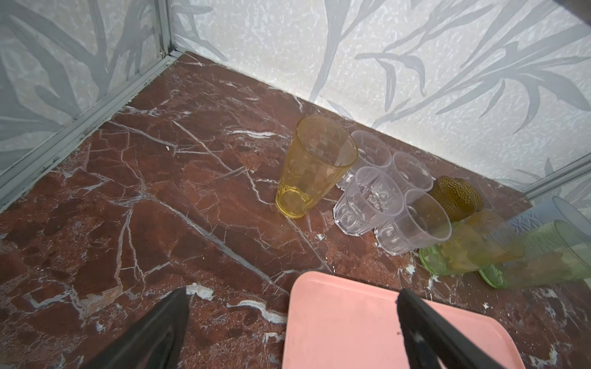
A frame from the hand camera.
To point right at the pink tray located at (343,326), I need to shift 6.7 centimetres right and 19.0 centimetres down.
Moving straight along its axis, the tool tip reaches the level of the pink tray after 10.3 centimetres.
